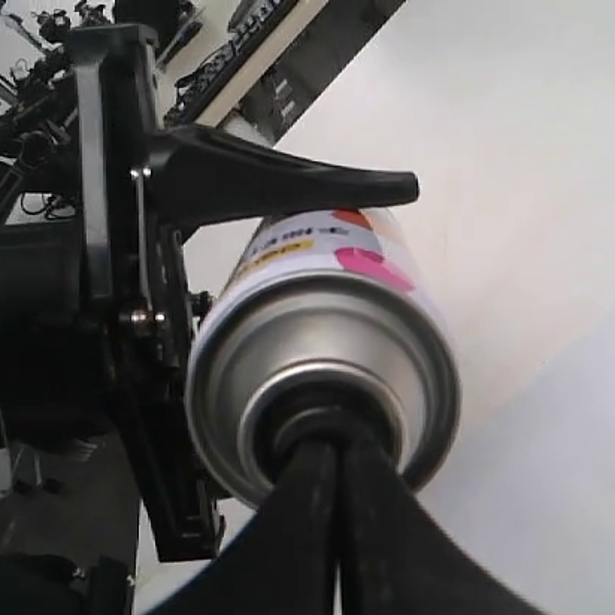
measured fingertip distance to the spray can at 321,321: 0.037 m
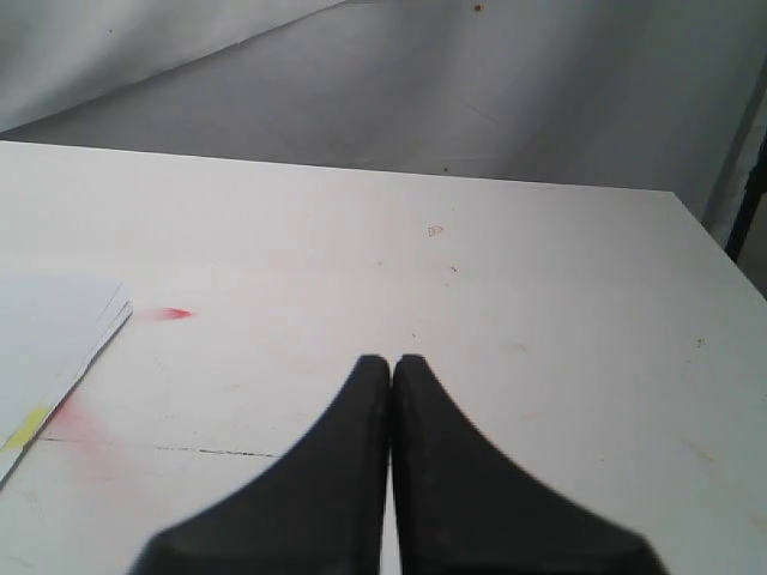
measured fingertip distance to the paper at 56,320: 0.371 m
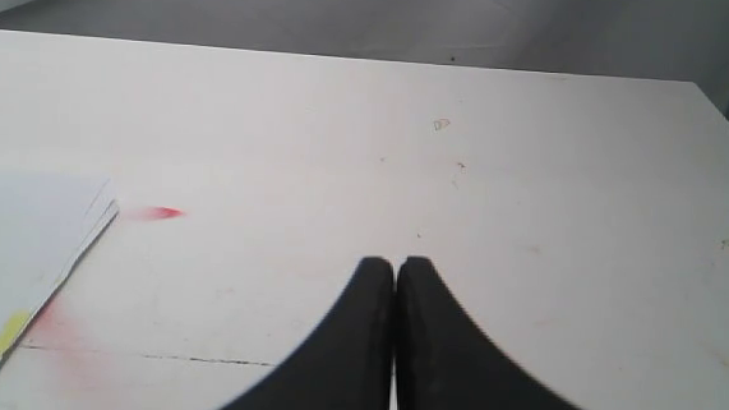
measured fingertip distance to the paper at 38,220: 0.370 m
